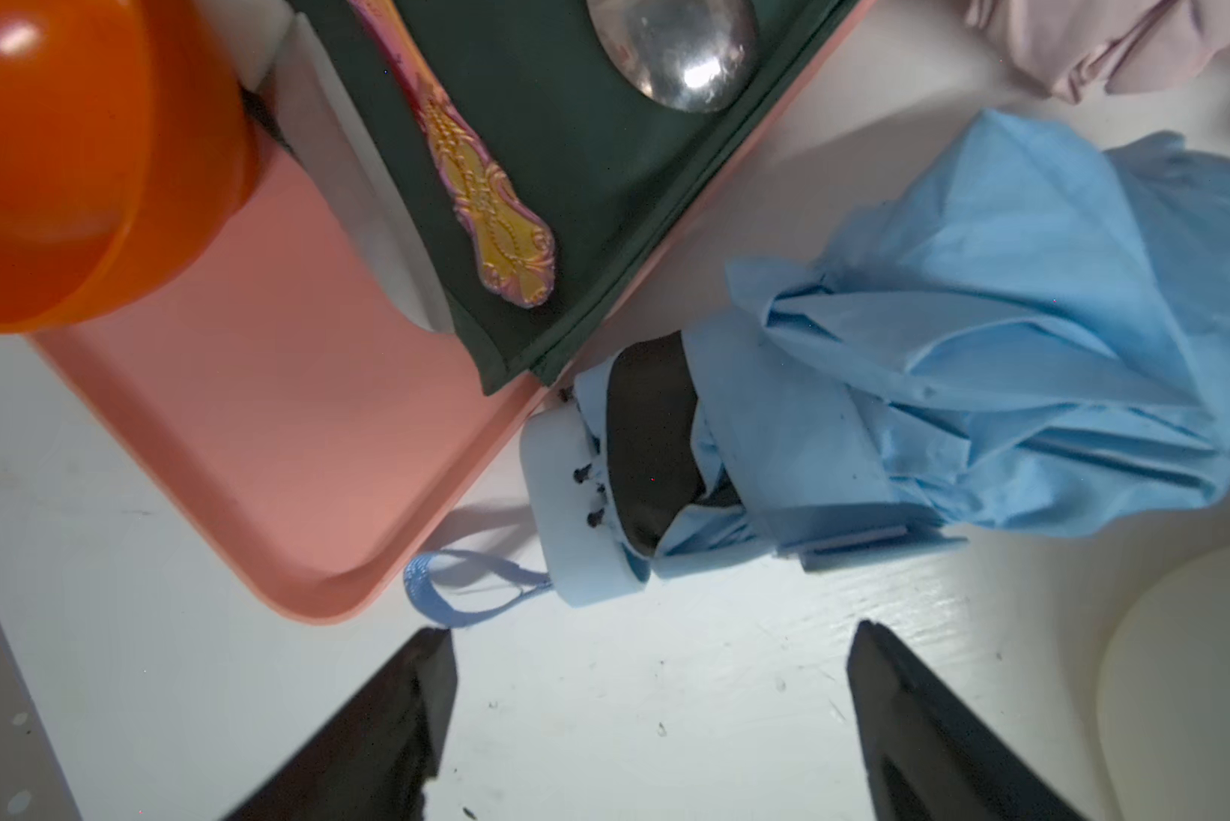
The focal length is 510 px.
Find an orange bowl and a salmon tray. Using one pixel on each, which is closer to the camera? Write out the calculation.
Orange bowl: at (58, 115), depth ≈ 14.9 cm
Salmon tray: at (252, 427), depth ≈ 18.6 cm
Depths: 14.9 < 18.6
Answer: orange bowl
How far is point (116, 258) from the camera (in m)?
0.121
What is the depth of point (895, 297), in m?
0.084
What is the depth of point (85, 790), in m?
0.225
